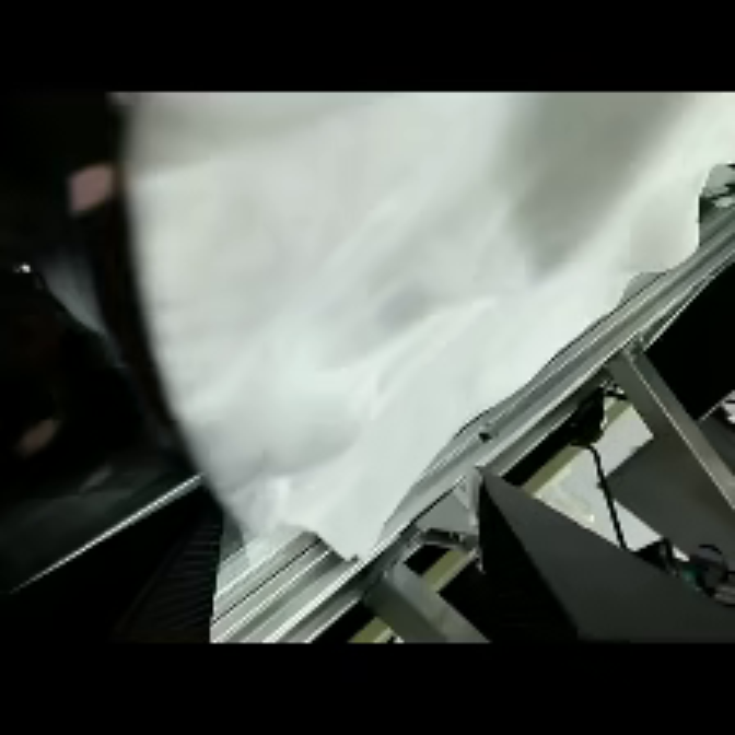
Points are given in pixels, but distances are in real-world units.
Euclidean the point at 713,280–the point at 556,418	0.16 meters
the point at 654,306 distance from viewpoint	0.52 meters
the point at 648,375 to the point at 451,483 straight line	0.17 meters
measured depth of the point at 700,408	0.64 meters
